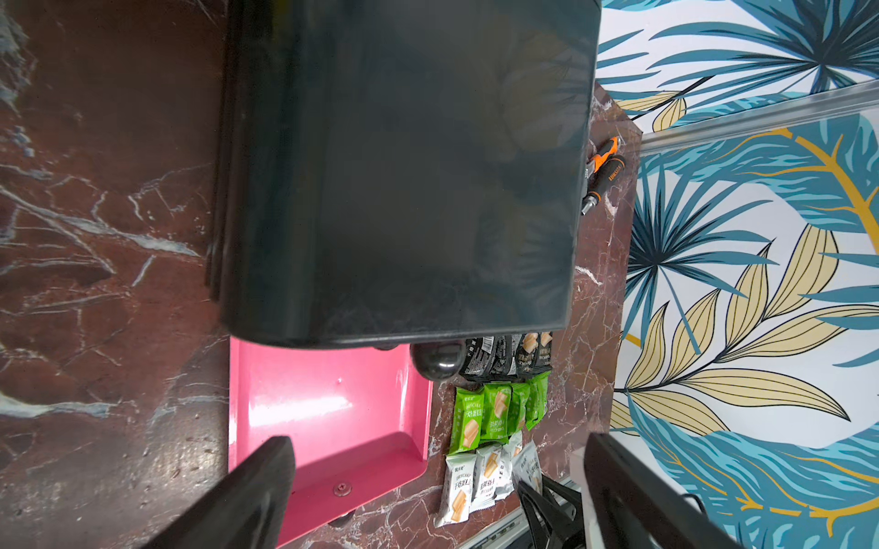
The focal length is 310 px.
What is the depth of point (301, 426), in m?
0.272
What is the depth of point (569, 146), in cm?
18.0
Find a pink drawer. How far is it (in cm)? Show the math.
Pixel: (328, 403)
Opposite edges: (228, 440), (427, 448)
Size in the image = √((427 - 228)² + (448 - 440)²) = 199 px
True size ≈ 18.6 cm
Depth = focal length × true size / size in the image = 310 × 18.6 / 199 = 29.0 cm
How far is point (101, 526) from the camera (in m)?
0.199
